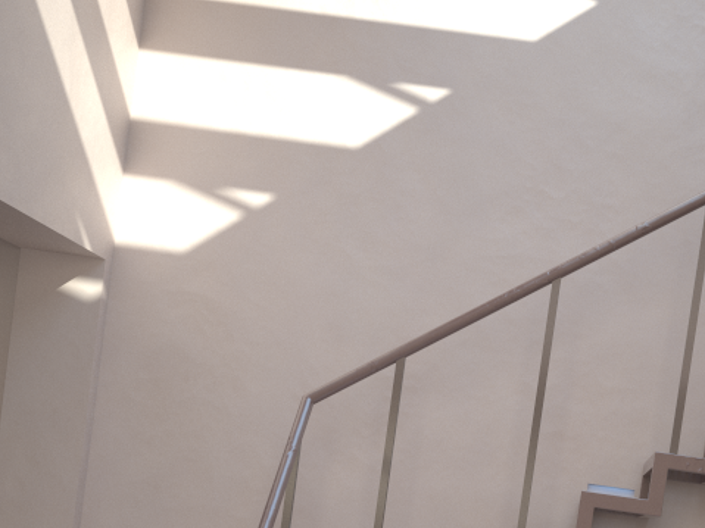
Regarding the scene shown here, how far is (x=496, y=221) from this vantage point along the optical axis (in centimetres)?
611

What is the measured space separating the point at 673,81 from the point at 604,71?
307mm

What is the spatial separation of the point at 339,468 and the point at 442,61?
1.85 meters

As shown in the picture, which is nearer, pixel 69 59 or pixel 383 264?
pixel 69 59

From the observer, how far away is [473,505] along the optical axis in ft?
19.3

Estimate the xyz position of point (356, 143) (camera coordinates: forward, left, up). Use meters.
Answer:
(6.28, -0.03, 0.51)

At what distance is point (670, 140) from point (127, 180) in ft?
7.96

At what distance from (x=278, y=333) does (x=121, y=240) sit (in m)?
0.82

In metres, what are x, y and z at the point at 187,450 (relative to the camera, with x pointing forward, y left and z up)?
(6.15, 0.75, -0.84)

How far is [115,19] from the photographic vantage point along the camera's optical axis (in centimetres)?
624

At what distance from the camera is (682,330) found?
588 centimetres

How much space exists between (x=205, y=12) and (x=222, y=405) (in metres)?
1.74

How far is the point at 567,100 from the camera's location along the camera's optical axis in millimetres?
6160

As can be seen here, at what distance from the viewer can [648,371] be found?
5873mm

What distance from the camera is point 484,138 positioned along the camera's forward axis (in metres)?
6.19

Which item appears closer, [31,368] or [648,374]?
[648,374]

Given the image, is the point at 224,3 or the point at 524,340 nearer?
the point at 524,340

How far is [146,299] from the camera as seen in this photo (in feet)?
20.7

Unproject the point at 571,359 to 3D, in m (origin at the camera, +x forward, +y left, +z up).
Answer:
(5.94, -0.96, -0.40)

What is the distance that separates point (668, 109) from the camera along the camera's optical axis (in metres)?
6.08

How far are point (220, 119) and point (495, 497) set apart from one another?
208 cm
